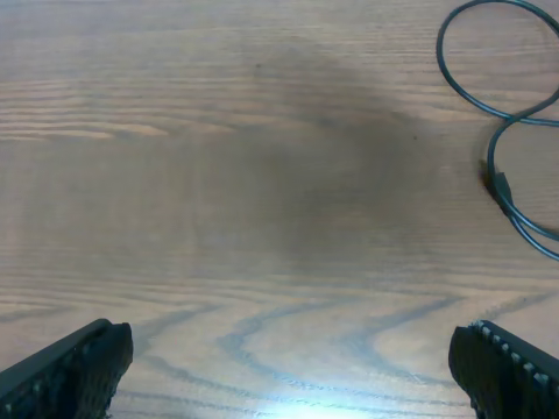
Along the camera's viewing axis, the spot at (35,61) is 461 mm out.
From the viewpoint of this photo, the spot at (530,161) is 365 mm away.
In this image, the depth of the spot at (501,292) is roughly 332 mm.
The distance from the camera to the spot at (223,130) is 408 mm.
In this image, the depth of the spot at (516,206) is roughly 354 mm.
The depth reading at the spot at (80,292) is 371 mm.
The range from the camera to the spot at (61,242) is 388 mm.
